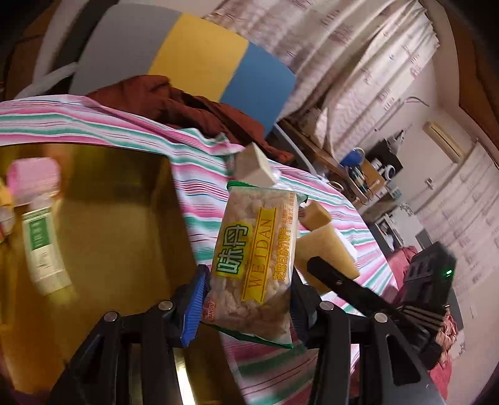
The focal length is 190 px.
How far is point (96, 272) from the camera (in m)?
0.129
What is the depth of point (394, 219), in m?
2.252
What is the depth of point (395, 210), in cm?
224.8
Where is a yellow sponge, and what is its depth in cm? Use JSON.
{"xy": [316, 217], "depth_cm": 38.8}
